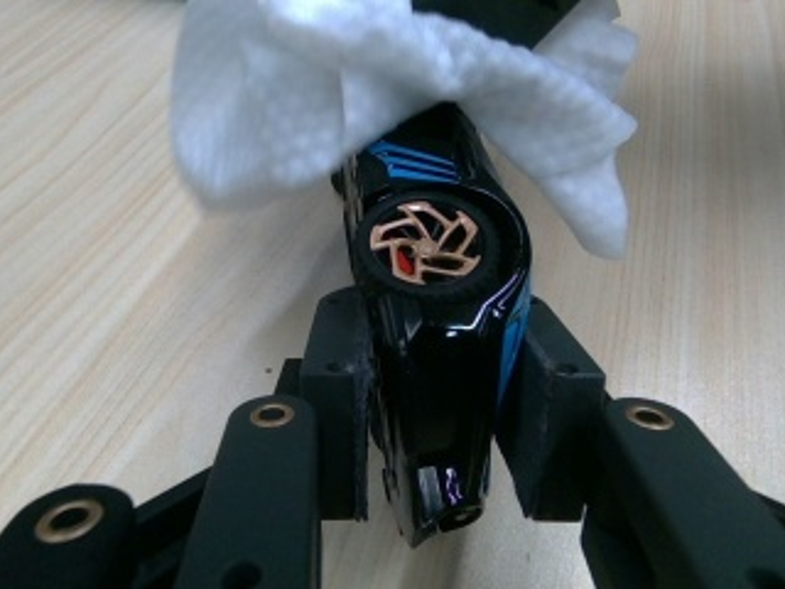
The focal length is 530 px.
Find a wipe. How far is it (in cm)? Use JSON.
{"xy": [305, 72], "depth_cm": 8.3}
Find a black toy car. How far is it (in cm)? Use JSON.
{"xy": [440, 251], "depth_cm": 7.0}
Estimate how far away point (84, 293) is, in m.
0.16
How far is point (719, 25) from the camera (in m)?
0.25
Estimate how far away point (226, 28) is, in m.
0.09
